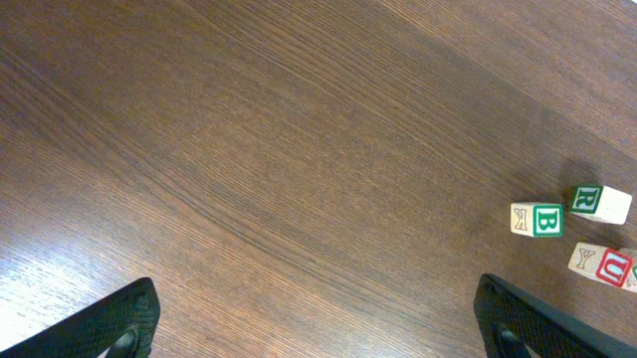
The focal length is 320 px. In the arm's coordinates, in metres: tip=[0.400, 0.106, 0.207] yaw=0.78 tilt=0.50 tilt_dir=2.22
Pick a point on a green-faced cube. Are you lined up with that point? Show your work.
Green-faced cube: at (600, 204)
Going straight down, the gripper lands at: (301, 224)
Error right in the image ~ 0.281 m
Error up in the image ~ 0.023 m
Image right, in the arm's axes = (cos(yaw), sin(yaw)) = (cos(0.78), sin(0.78)) = (0.711, 0.703)
Image up, in the arm's axes = (-sin(yaw), cos(yaw)) = (-0.703, 0.711)
Move = error right * image right + error up * image up = 0.281 * (0.711, 0.703) + 0.023 * (-0.703, 0.711) = (0.184, 0.214) m
New position = tip + move = (0.400, 0.106) + (0.184, 0.214) = (0.584, 0.320) m
Length of the move = sqrt(0.184**2 + 0.214**2) = 0.282 m
Lined up (within 0.02 m)? 0.282 >= 0.02, so no
